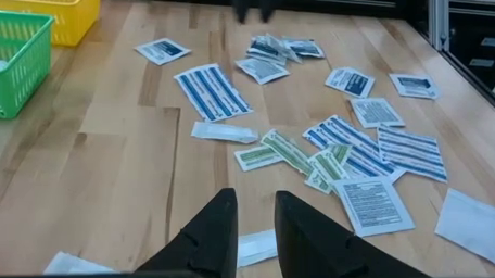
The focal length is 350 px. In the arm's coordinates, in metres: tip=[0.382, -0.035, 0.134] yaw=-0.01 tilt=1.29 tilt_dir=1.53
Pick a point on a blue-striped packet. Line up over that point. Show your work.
Blue-striped packet: pixel (217, 101)
Going straight down, the gripper lands: below the picture
Gap right in the picture ≈ -0.010 m
Gap up in the picture ≈ 0.239 m
Picture right, in the arm's axes = (cos(yaw), sin(yaw)) = (cos(-0.01), sin(-0.01)) = (1.000, -0.010)
Picture up, in the arm's axes = (-sin(yaw), cos(yaw)) = (0.010, 1.000)
Move = gap right × picture right + gap up × picture up = -0.010 × (1.000, -0.010) + 0.239 × (0.010, 1.000) = (-0.008, 0.239) m
Target = tip + move = (0.382, -0.035) + (-0.008, 0.239) = (0.374, 0.204) m
Distance to move = √((-0.008)² + 0.239²) = 0.239 m
Lined up before the move (within 0.02 m)? 0.239 ≥ 0.02, so no
